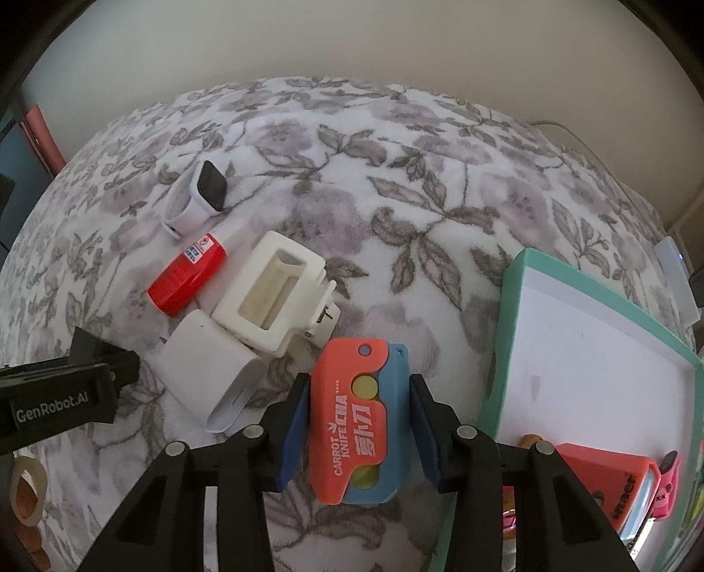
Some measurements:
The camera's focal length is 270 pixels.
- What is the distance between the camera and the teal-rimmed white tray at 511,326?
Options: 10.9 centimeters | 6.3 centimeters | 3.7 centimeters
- 10.9 centimeters
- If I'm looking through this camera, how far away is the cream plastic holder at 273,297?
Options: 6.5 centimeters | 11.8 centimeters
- 11.8 centimeters
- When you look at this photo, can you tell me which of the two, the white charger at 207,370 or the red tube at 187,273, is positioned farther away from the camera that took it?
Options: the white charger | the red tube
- the red tube
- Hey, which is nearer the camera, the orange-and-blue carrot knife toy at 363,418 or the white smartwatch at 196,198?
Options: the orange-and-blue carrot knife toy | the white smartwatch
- the orange-and-blue carrot knife toy
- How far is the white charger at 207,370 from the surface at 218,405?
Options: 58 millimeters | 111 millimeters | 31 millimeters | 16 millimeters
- 16 millimeters
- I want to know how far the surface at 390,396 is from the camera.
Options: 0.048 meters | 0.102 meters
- 0.102 meters
